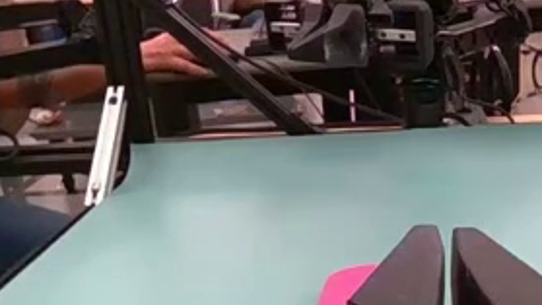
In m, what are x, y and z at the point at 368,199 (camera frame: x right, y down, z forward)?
(0.097, 0.046, 0.613)

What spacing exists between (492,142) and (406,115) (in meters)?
0.119

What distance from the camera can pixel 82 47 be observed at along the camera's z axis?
2.488 feet

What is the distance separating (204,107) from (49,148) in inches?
8.55

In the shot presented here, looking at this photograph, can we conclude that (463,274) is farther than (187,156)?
No

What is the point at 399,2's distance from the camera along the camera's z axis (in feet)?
2.076

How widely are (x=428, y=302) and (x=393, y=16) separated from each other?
1.952 ft

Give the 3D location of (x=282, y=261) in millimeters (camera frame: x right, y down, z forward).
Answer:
(12, 89, 522)

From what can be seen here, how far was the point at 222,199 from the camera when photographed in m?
0.648

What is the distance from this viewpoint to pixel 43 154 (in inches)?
29.87

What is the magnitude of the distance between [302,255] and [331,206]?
93 mm

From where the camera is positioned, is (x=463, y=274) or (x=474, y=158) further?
(x=474, y=158)

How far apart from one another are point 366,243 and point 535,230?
149mm

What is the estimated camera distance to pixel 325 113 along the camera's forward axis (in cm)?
86.4

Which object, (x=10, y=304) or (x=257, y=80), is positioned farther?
(x=257, y=80)

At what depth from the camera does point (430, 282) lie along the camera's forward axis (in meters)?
0.079

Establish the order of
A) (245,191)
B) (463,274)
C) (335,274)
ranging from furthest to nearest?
(245,191) → (335,274) → (463,274)

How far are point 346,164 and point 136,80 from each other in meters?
0.268

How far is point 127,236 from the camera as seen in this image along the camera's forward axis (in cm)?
59.3

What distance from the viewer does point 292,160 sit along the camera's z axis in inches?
28.57

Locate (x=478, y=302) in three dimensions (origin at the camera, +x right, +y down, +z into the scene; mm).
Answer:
(26, 19, 76)

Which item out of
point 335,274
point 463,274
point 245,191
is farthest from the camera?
point 245,191

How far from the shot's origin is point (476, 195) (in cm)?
59.8
